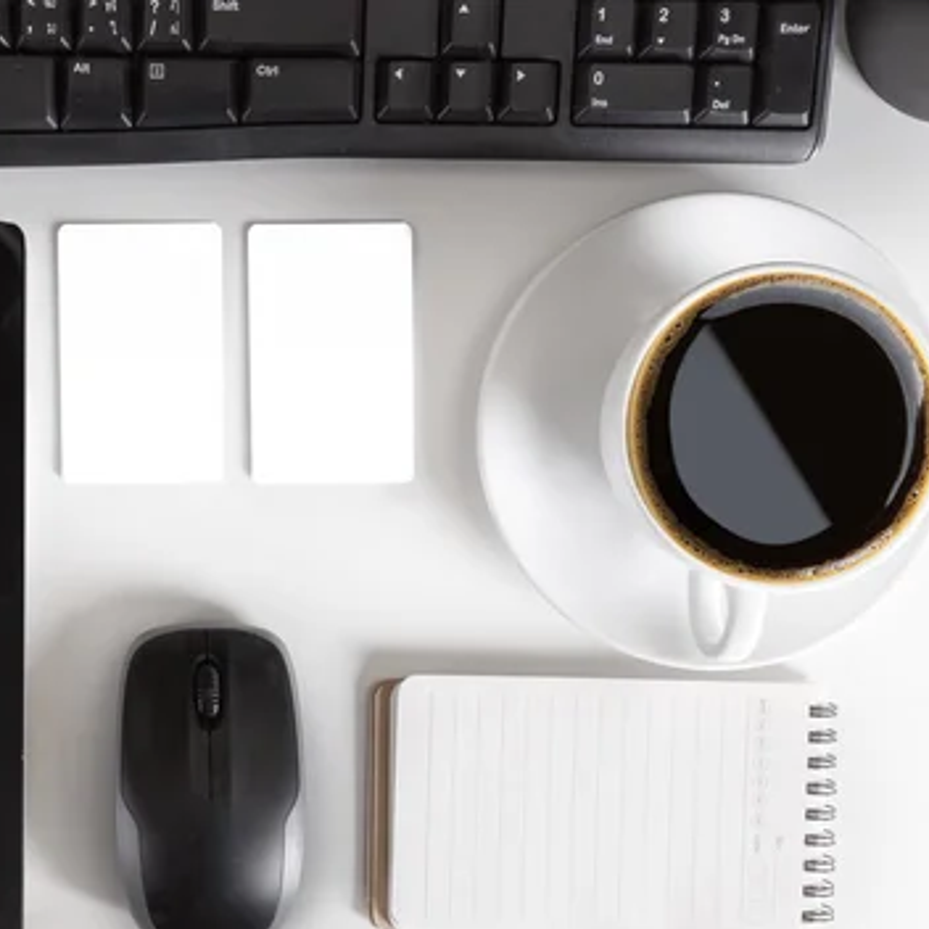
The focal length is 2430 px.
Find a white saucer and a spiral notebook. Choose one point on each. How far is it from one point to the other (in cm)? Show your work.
White saucer: pixel (568, 455), depth ~ 79.3 cm
Spiral notebook: pixel (603, 808), depth ~ 80.6 cm
Difference in the image plane ~ 11.7 cm
Depth difference = 80.6 - 79.3 = 1.3 cm
Straight-line distance = sqrt(difference in the image plane**2 + depth difference**2) = sqrt(11.7**2 + 1.3**2) = 11.8 cm
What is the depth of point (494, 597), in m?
0.813
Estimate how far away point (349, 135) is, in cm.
77.1
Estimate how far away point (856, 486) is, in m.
0.750
